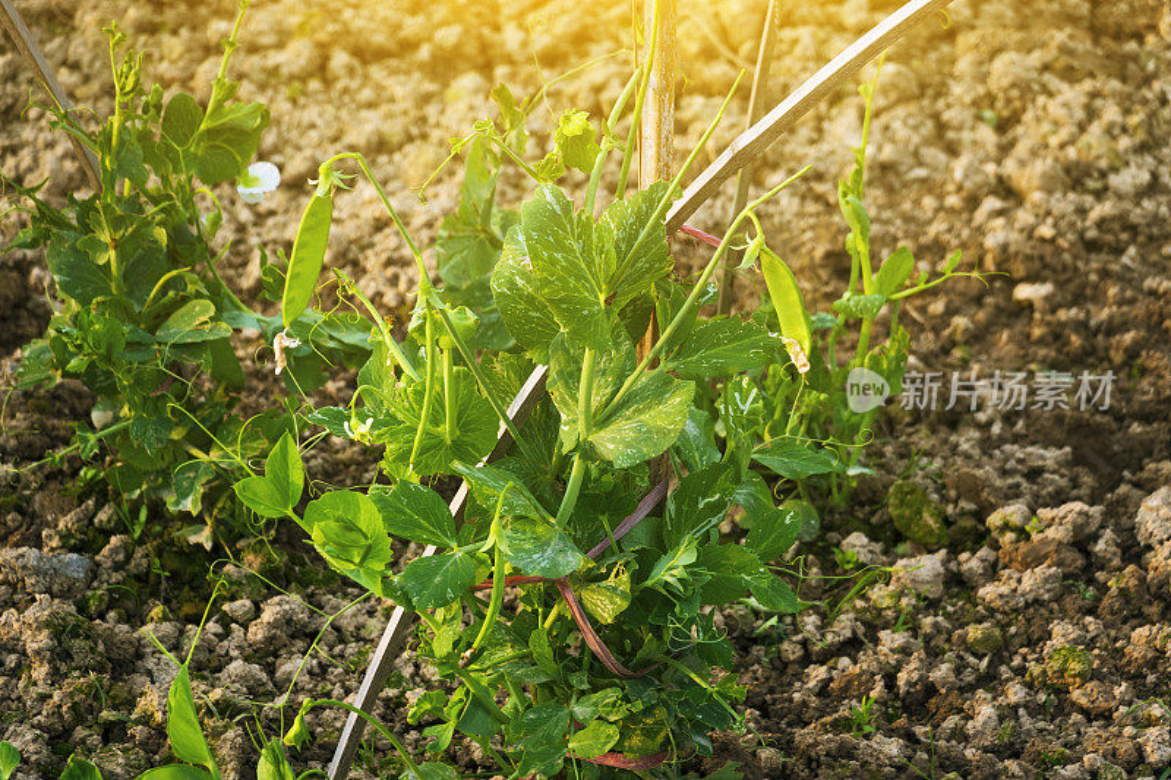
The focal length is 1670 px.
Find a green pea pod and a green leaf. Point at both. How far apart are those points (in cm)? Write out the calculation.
Green pea pod: at (306, 256), depth: about 82.3 cm
Green leaf: at (567, 265), depth: about 83.8 cm
Difference in the image plane: about 12.9 cm
Depth difference = 83.8 - 82.3 = 1.5 cm
Distance = sqrt(difference in the image plane^2 + depth difference^2) = sqrt(12.9^2 + 1.5^2) = 13.0 cm
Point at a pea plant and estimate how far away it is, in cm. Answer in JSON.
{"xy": [564, 466], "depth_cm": 92.6}
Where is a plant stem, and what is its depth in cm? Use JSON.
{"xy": [434, 299], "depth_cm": 83.3}
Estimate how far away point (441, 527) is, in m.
0.867
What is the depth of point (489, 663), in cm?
91.8
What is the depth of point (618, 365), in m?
0.867
